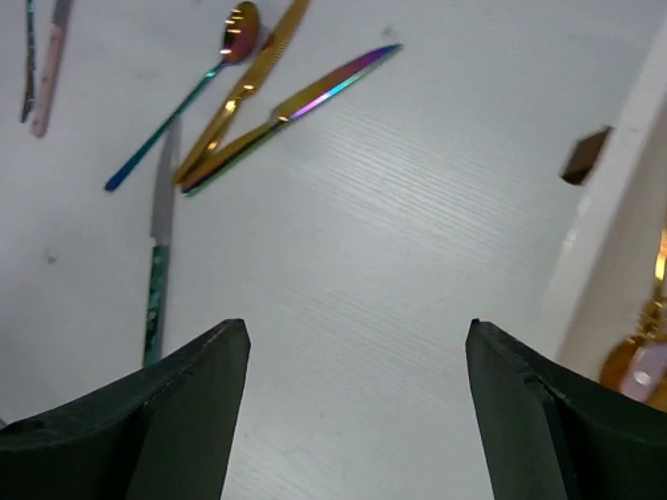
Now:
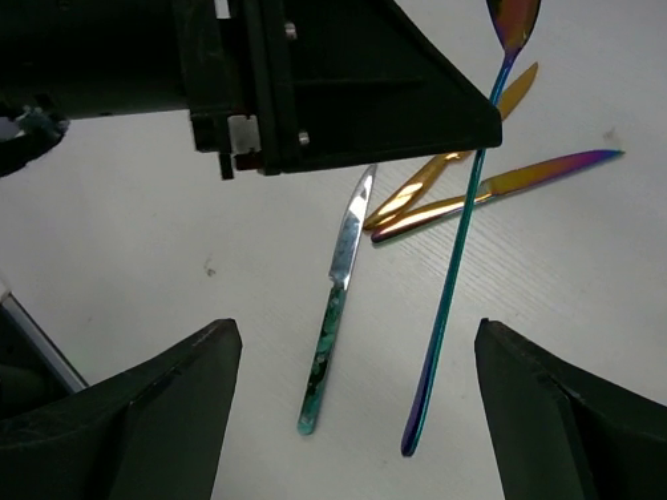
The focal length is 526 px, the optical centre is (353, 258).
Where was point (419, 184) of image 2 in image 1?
[217, 127]
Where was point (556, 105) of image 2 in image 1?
[335, 15]
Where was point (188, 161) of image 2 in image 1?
[15, 160]
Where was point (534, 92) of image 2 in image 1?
[314, 7]
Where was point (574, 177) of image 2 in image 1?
[359, 82]
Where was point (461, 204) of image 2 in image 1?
[257, 136]
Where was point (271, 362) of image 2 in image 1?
[113, 329]
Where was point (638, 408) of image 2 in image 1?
on the gripper
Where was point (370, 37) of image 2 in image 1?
moved
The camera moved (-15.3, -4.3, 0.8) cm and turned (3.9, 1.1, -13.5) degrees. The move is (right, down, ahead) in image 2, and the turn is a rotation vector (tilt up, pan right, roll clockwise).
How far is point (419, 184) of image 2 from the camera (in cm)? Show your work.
Same point in image 1: (217, 127)
Lens distortion: small
Corrected for the turn = (217, 127) rotated by (-3.9, -1.1, 13.5) degrees = (238, 135)
Disparity in x = 238 - 419 = -181 px
Pixels from centre = 238 - 353 = -115 px
Depth = (focal length * move right - pixels from centre * move ahead) / disparity = (526 * (-15.3) - (-115) * 0.8) / (-181) = (-8047.8 - (-92)) / (-181) = -7955.8 / (-181) = 44.0 cm
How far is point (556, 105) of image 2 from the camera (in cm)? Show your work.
Same point in image 1: (335, 15)
Lens distortion: small
Corrected for the turn = (335, 15) rotated by (-3.9, -1.1, 13.5) degrees = (377, 58)
Disparity in x = 377 - 556 = -179 px
Pixels from centre = 377 - 353 = 24 px
Depth = (focal length * move right - pixels from centre * move ahead) / disparity = (526 * (-15.3) - 24 * 0.8) / (-179) = (-8047.8 - 19.2) / (-179) = -8067 / (-179) = 45.1 cm
